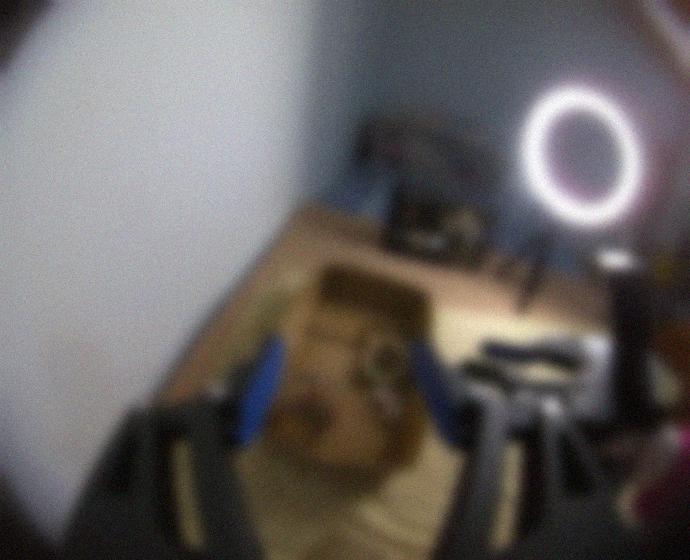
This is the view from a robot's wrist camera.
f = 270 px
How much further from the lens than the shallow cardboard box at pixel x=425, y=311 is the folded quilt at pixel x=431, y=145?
The depth of the folded quilt at pixel x=431, y=145 minus the depth of the shallow cardboard box at pixel x=425, y=311 comes out to 67.7 centimeters.

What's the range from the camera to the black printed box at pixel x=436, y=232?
The picture puts the black printed box at pixel x=436, y=232 at a depth of 52.0 centimeters.

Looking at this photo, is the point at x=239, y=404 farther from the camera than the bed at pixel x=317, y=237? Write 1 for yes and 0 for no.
0

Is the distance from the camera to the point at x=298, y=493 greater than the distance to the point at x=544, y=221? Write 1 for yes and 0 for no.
0

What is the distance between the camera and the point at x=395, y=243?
The camera is separated from the point at x=395, y=243 by 54.4 centimeters.

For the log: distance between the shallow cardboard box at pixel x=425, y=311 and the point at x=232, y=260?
The estimated distance from the point at x=232, y=260 to the shallow cardboard box at pixel x=425, y=311 is 31.0 centimeters.

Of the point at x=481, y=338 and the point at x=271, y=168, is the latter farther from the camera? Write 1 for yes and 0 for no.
1

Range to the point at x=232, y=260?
The picture puts the point at x=232, y=260 at a depth of 40.6 centimeters.

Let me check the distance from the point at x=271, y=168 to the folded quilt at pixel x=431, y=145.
The distance from the point at x=271, y=168 to the folded quilt at pixel x=431, y=145 is 86.1 centimeters.

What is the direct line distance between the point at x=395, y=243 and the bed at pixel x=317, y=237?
The distance from the point at x=395, y=243 to the bed at pixel x=317, y=237 is 16.8 centimeters.

